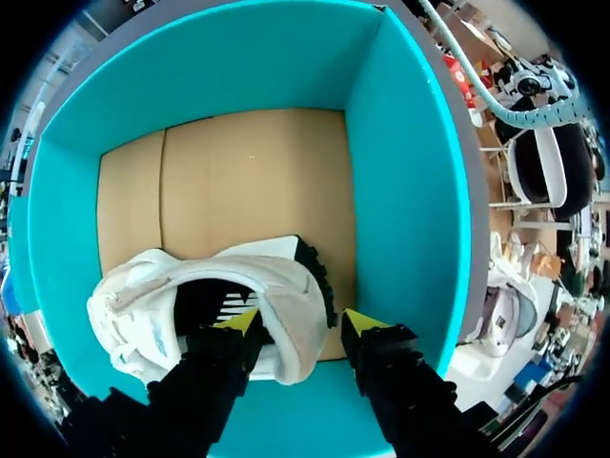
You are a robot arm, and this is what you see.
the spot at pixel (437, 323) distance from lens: 7 cm
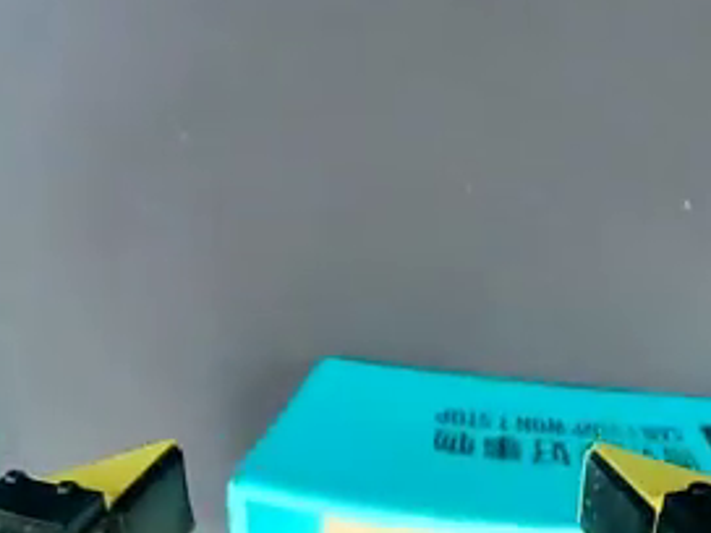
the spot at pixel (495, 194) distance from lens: 30 cm
